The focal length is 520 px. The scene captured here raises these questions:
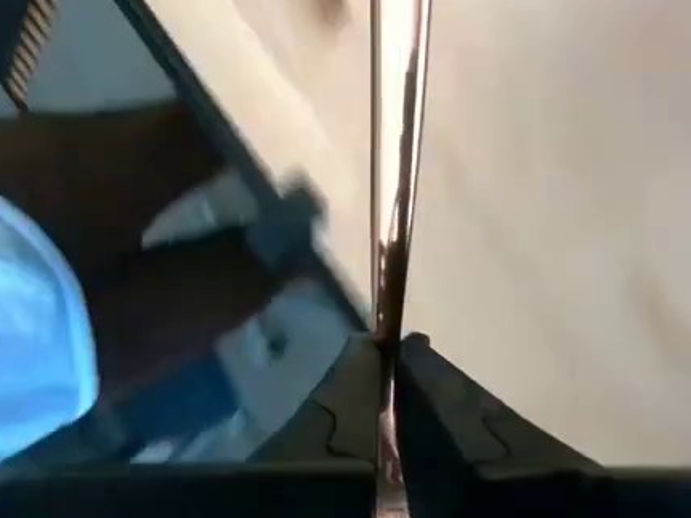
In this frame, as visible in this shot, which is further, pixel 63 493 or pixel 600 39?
pixel 600 39

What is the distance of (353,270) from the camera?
0.877 ft

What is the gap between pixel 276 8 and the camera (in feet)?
0.739

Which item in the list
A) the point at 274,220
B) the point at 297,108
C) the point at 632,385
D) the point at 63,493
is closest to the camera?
the point at 63,493

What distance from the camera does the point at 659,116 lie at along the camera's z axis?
0.166m

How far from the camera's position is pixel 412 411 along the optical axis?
82 mm

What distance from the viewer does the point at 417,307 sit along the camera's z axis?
25.4 cm

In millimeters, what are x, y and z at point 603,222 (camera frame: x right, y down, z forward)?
(94, -13, 189)

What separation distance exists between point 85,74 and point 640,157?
1876 mm

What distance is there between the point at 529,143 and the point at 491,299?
0.234 feet

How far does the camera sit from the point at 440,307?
24.7cm

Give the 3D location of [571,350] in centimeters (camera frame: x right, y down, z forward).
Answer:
(9.5, 3.9, 21.9)

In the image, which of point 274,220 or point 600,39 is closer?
point 600,39

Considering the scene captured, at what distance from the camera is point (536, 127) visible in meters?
0.188

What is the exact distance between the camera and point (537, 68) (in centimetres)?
17.9

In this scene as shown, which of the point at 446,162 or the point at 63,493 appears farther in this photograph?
the point at 446,162

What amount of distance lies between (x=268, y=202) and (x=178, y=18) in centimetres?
10.2

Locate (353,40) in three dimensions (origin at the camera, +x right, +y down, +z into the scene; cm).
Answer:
(0.3, -8.9, 21.2)

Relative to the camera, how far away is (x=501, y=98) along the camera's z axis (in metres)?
0.190

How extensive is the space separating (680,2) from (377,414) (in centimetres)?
15.6

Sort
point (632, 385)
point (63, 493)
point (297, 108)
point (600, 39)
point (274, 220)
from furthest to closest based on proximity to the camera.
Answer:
1. point (274, 220)
2. point (297, 108)
3. point (632, 385)
4. point (600, 39)
5. point (63, 493)

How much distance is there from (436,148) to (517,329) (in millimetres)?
87

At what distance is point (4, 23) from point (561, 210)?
2.329m
